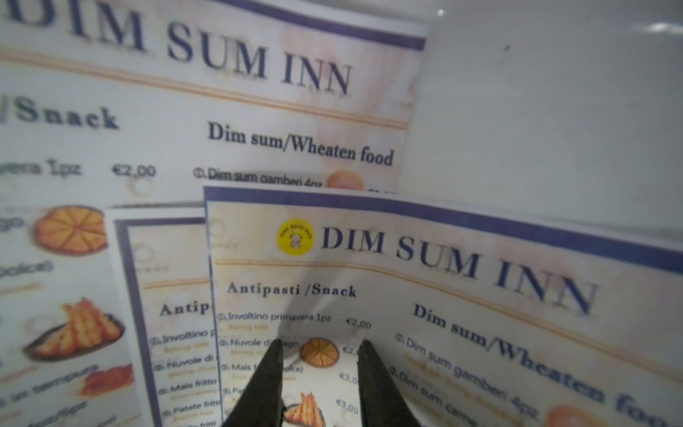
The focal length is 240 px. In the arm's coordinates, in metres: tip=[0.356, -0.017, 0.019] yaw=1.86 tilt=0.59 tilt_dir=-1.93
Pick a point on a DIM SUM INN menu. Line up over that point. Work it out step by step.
DIM SUM INN menu: at (520, 321)
Going straight down, the gripper lands at: (330, 351)
Gap right in the picture ≈ 0.059 m
Gap up in the picture ≈ 0.026 m
Picture right, in the arm's axes = (cos(yaw), sin(yaw)) = (cos(1.86), sin(1.86)) = (-0.285, 0.958)
Picture up, in the arm's axes = (-sin(yaw), cos(yaw)) = (-0.958, -0.285)
Move = gap right × picture right + gap up × picture up = 0.059 × (-0.285, 0.958) + 0.026 × (-0.958, -0.285) = (-0.042, 0.049) m
New position = tip + move = (0.356, -0.017) + (-0.042, 0.049) = (0.314, 0.032) m
Distance to move = √((-0.042)² + 0.049²) = 0.065 m
Lined up to begin with (within 0.02 m)? 0.065 ≥ 0.02, so no
